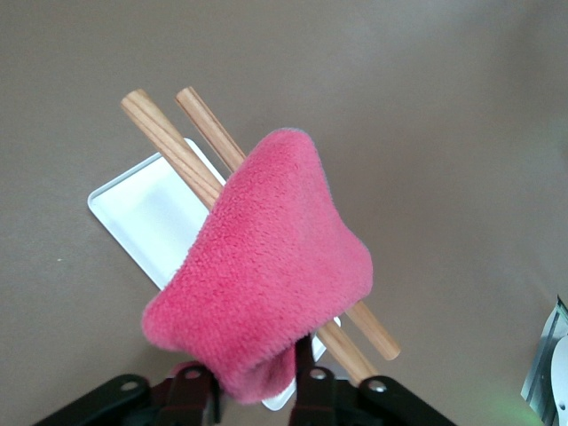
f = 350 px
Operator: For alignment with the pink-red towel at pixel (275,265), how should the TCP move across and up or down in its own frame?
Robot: right 1 cm, up 4 cm
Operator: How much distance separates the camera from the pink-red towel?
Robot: around 14 cm
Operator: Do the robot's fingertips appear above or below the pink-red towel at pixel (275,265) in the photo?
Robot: below
